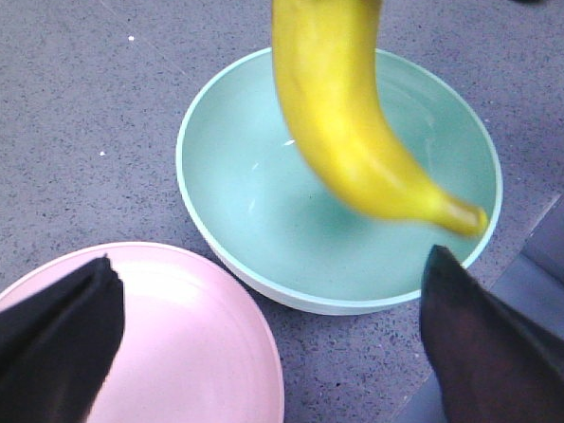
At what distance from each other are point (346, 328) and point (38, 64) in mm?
363

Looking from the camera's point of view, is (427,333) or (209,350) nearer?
(427,333)

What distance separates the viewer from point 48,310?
7.9 centimetres

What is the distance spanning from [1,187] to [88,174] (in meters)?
0.064

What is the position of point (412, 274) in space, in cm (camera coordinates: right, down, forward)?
(7.9, 3.8, 28.4)

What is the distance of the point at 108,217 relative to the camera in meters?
0.355

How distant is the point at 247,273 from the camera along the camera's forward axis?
23.3cm

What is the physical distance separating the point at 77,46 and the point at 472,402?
18.54 inches

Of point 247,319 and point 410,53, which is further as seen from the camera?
point 410,53

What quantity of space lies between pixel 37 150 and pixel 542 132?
0.443m

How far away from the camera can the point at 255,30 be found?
1.565 feet

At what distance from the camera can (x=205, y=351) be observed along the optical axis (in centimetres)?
30.4

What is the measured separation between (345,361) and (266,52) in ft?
0.709

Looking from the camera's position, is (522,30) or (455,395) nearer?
(455,395)

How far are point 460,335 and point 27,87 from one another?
0.439m

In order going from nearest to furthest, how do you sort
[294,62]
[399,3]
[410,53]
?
[294,62] < [410,53] < [399,3]

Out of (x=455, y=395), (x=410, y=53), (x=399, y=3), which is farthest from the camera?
(x=399, y=3)

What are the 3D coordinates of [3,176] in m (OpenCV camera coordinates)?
(-0.218, -0.027, 0.369)

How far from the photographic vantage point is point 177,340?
308 millimetres

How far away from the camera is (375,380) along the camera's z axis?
0.307 meters

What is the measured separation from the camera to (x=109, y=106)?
41.2cm

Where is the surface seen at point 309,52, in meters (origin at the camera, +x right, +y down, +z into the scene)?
(0.010, -0.055, 0.160)

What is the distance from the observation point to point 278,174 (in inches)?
14.51
